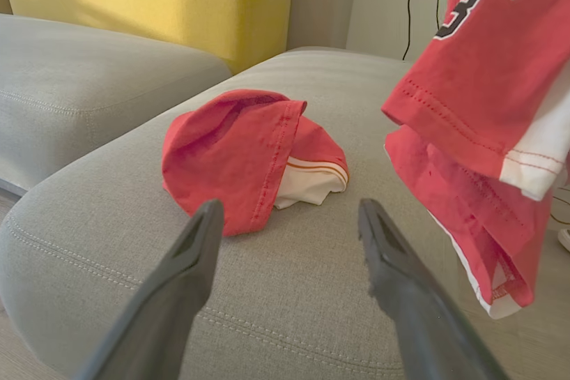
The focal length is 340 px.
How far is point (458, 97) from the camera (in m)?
0.141
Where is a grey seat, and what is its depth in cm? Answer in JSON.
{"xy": [293, 358], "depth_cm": 29.2}
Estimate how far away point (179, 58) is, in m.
0.906
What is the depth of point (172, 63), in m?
0.873
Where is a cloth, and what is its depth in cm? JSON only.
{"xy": [250, 157], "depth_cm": 34.4}
